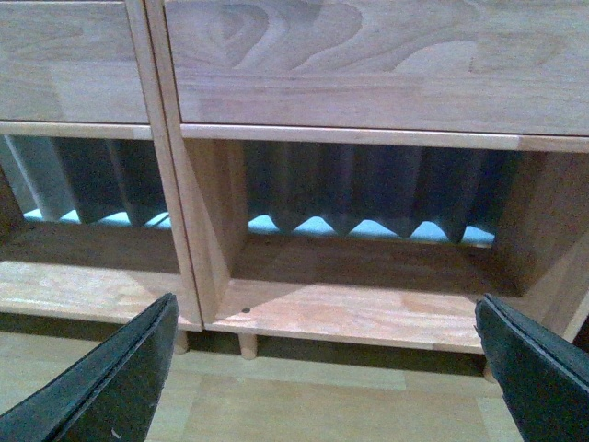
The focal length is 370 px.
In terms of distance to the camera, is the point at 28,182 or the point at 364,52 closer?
the point at 364,52

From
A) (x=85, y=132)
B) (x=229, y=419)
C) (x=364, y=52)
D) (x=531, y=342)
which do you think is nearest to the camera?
(x=531, y=342)

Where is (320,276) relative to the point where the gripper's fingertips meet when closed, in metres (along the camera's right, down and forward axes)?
(0.045, 0.082, 0.649)

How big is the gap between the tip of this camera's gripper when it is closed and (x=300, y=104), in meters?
0.343

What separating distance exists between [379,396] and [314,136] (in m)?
0.499

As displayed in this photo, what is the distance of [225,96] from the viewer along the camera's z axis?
41.5cm

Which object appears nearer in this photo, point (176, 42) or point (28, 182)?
point (176, 42)

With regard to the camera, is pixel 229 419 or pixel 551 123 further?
pixel 229 419

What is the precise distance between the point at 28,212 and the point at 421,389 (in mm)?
990

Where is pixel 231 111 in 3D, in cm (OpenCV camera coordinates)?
(-7.3, -13.2, 42.5)

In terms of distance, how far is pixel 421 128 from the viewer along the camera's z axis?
40.2 cm

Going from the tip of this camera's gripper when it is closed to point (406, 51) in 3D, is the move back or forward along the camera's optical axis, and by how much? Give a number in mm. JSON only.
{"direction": "forward", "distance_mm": 260}

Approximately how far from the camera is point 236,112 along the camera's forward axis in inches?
16.70

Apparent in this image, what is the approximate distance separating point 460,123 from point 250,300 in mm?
471

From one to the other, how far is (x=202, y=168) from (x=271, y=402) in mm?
434

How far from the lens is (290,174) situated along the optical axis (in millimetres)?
819

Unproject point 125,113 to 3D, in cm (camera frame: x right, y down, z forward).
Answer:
(-20.3, -13.4, 43.7)

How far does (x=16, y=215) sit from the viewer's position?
89.1cm

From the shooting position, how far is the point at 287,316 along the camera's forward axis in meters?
0.661

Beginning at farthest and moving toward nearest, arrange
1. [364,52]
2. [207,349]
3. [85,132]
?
[207,349]
[85,132]
[364,52]

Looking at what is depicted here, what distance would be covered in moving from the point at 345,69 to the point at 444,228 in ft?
1.888

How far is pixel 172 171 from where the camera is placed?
47.0 centimetres

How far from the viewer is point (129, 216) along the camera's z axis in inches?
33.83

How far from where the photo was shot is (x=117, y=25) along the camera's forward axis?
0.377 meters

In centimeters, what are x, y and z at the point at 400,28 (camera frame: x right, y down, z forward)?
(10.2, -19.0, 35.0)

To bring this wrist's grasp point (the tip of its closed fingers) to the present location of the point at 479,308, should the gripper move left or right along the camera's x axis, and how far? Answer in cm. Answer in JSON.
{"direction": "right", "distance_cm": 4.4}

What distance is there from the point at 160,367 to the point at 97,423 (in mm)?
24
